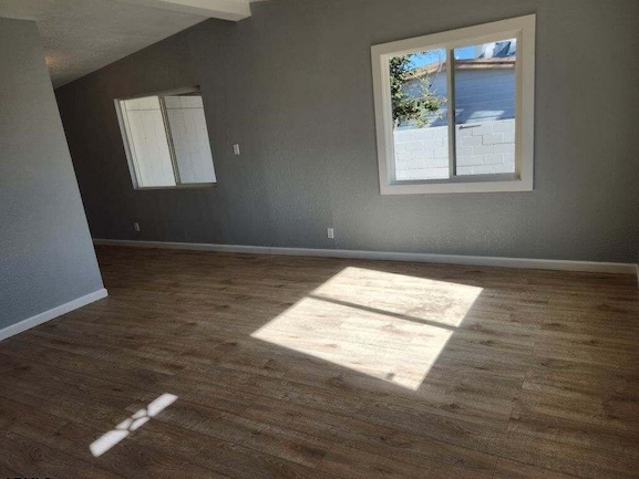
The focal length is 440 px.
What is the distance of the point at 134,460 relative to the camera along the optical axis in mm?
2046

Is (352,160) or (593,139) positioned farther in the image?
(352,160)

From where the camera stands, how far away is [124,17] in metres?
4.26

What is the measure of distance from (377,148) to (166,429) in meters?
3.17

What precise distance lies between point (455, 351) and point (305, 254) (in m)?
2.72

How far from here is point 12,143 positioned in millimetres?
3740

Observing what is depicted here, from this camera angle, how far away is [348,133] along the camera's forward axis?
453 centimetres

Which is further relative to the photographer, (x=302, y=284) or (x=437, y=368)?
(x=302, y=284)

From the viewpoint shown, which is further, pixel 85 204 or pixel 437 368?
pixel 85 204

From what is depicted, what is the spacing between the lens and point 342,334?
308 centimetres

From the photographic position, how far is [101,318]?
3944mm

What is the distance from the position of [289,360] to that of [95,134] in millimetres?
5265

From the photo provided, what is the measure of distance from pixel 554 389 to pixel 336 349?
1.26 meters

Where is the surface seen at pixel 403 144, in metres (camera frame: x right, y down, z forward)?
(0.83, -0.94, 4.38)

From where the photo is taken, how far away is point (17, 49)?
375 cm

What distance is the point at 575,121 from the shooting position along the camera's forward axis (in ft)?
11.5

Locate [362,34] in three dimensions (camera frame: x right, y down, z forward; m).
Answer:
(0.41, -1.93, 4.18)

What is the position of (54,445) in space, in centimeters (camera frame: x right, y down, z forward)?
(-135, 105, 223)

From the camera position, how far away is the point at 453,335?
2904 millimetres

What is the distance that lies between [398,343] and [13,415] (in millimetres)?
2342

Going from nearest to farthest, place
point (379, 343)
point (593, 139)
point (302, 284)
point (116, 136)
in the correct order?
point (379, 343) → point (593, 139) → point (302, 284) → point (116, 136)

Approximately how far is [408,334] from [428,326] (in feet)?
0.58

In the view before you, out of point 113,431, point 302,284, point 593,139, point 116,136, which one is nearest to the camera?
point 113,431
